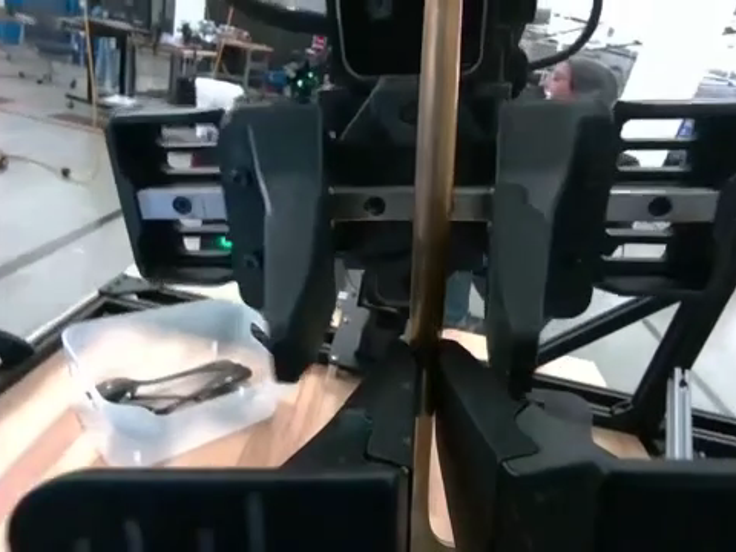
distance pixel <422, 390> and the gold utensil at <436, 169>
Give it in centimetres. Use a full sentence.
Pixel <422, 390> and the gold utensil at <436, 169> sit about 4.3 centimetres from each other.

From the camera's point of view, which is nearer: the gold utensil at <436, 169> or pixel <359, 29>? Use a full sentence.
When the gold utensil at <436, 169> and pixel <359, 29> are compared by distance to the camera, the closer is the gold utensil at <436, 169>.

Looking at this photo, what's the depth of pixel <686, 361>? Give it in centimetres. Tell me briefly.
Pixel <686, 361> lies at roughly 60.1 centimetres from the camera.

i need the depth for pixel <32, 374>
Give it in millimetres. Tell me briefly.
From the lens, pixel <32, 374> is about 522 millimetres away.

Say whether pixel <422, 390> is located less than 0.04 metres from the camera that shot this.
No

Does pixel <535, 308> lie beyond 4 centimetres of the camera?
Yes

